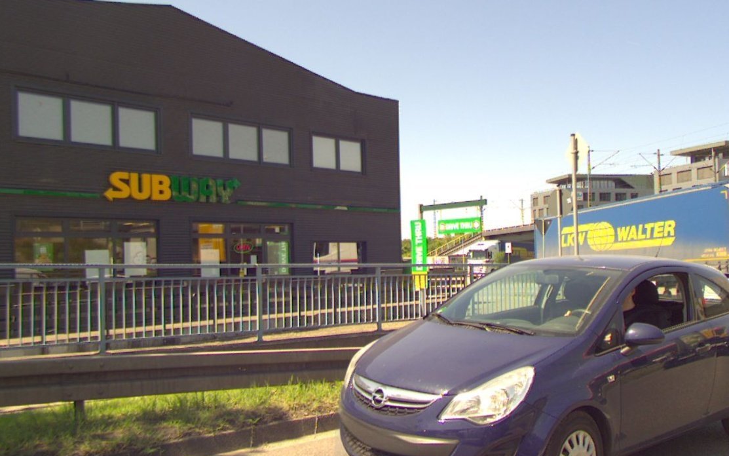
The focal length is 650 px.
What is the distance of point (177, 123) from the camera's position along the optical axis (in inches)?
703

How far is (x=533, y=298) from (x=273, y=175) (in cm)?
1478

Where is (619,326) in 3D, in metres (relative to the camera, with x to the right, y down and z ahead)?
(1.84, 0.68, 4.65)

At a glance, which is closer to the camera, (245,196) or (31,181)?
(31,181)

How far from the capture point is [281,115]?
66.7 ft

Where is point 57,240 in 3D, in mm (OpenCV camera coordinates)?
(-7948, 327, 16837)

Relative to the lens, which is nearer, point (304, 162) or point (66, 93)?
point (66, 93)

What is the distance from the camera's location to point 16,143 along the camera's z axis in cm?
1505

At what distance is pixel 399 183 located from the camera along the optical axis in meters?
23.9

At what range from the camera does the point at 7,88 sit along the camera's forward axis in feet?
49.2

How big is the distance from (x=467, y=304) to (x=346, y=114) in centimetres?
1758

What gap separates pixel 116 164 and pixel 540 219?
1818 centimetres

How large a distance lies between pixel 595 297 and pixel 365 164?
18.7 meters

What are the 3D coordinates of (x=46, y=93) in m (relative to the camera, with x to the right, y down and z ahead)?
(-7.61, -3.10, 15.70)

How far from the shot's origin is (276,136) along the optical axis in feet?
66.9

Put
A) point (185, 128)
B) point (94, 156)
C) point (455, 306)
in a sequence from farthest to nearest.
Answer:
point (185, 128) → point (94, 156) → point (455, 306)

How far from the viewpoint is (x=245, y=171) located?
19.3 m

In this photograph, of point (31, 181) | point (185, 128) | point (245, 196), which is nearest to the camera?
point (31, 181)

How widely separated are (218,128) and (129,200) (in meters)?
3.47

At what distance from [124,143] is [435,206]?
8807 millimetres

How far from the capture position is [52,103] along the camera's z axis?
621 inches

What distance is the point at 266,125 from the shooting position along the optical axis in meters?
20.0
